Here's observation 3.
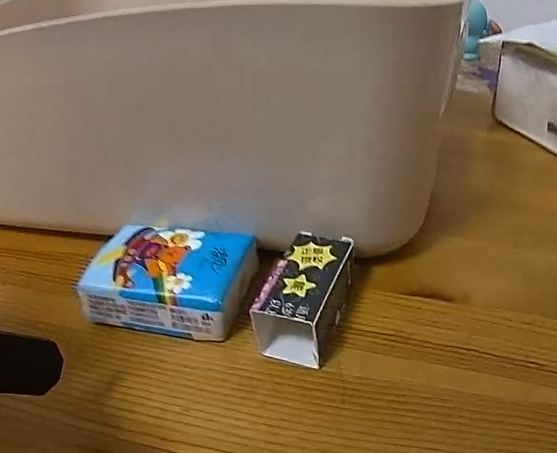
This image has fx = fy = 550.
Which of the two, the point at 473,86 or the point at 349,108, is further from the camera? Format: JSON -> {"estimate": "point at 473,86"}
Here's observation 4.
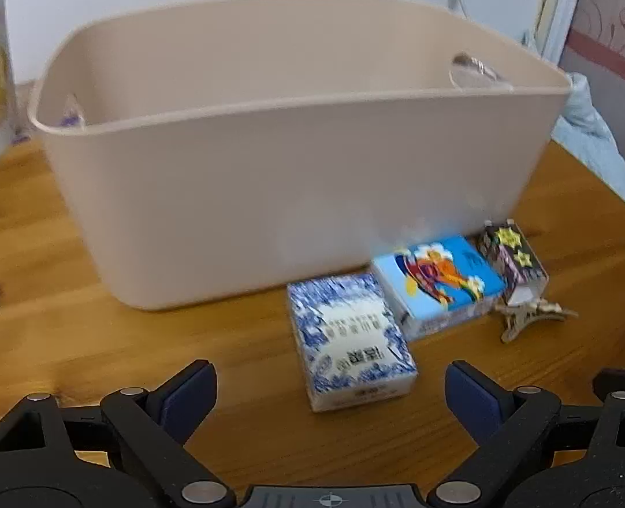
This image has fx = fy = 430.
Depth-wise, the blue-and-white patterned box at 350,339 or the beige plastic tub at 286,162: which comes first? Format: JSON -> {"estimate": "beige plastic tub"}
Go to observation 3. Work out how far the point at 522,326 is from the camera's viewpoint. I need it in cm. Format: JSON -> {"estimate_cm": 20.9}
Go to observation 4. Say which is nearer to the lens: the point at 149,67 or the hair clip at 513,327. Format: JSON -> {"estimate": "hair clip at 513,327"}
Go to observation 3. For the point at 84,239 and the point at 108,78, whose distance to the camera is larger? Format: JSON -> {"estimate": "point at 84,239"}
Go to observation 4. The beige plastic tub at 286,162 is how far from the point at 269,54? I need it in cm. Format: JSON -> {"estimate_cm": 20.7}
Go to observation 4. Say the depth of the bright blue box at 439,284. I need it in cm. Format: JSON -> {"estimate_cm": 22.3}
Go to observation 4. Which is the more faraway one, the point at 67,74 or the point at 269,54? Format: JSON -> {"estimate": "point at 269,54"}
